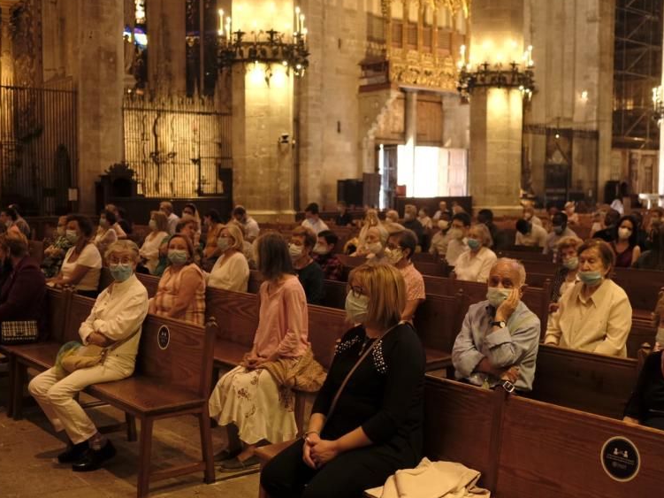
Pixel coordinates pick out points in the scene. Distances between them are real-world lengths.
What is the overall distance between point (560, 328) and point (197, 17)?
2223 cm

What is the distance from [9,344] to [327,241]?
3553 mm

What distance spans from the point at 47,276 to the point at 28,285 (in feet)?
10.8

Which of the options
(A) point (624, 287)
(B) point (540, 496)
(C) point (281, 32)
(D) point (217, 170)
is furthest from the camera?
(D) point (217, 170)

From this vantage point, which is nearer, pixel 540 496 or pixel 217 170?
pixel 540 496

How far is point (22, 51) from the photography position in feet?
83.1

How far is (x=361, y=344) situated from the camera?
3748mm

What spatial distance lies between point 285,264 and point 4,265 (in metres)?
3.26

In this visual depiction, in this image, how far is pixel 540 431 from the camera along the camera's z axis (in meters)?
3.23

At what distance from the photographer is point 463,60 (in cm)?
2518

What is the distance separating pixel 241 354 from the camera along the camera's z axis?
239 inches

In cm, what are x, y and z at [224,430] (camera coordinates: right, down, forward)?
(-85, 142, 615)

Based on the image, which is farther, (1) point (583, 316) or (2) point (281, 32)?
(2) point (281, 32)

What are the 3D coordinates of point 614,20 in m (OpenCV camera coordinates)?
(11.88, -9.58, 32.46)

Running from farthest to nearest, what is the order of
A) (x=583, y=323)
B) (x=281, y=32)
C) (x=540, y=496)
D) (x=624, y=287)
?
1. (x=281, y=32)
2. (x=624, y=287)
3. (x=583, y=323)
4. (x=540, y=496)

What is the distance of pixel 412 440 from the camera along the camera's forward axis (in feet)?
11.7

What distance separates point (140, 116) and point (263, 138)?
6.67 metres

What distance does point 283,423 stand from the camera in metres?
4.95

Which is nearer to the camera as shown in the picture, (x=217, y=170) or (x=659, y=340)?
(x=659, y=340)

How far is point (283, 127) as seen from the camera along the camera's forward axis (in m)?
15.6

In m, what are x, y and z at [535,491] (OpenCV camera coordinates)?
(0.85, 1.01, 3.25)

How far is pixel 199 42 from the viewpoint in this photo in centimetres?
2502

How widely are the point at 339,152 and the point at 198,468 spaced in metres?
20.6
